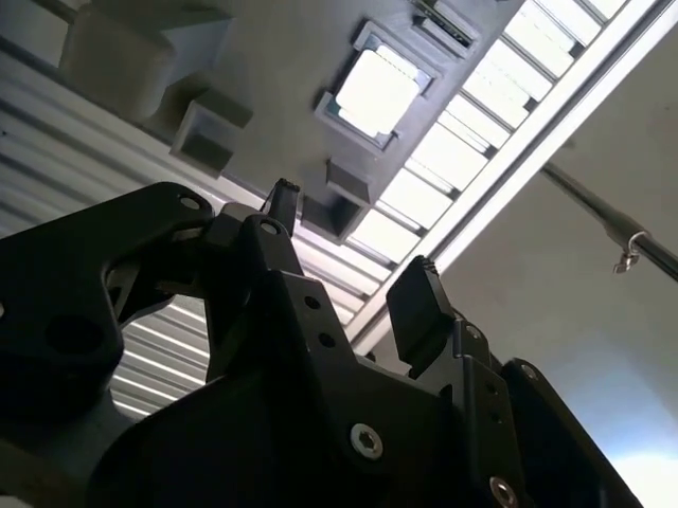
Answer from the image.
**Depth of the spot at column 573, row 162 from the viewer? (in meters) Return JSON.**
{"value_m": 1.177}

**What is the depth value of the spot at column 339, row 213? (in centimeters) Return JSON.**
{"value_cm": 30.9}

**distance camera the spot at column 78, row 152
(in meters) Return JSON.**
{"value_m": 0.300}

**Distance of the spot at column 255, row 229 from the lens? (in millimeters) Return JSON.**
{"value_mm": 105}

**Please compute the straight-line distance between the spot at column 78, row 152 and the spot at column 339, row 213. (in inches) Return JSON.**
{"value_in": 7.6}

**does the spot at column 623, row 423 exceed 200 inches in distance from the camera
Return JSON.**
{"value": false}

